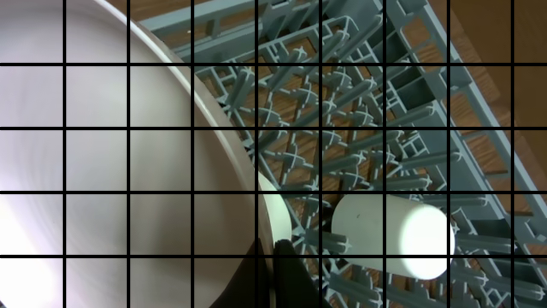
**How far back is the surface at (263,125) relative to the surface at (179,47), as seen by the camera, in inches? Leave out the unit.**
2.5

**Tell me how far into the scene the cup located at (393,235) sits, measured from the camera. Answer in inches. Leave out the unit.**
8.3

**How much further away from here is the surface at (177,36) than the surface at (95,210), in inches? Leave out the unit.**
4.8

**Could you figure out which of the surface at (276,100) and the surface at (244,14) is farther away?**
surface at (276,100)

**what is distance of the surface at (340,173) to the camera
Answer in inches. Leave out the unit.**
12.4

